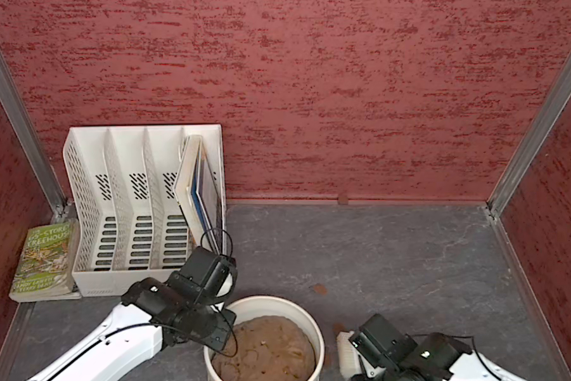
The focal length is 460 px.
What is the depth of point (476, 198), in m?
1.271
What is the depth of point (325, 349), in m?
0.778
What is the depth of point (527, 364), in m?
0.950
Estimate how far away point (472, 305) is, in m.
1.039
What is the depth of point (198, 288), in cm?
62.2
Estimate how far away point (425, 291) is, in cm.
106.6
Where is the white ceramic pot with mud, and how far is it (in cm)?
(264, 376), 80.8 cm
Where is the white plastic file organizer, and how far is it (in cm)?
(127, 224), 117.6 cm
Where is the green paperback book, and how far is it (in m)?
(45, 271), 1.044 m
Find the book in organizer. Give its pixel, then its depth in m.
(198, 192), 0.910 m
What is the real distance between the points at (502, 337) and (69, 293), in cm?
95.2
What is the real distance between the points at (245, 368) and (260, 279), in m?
0.299
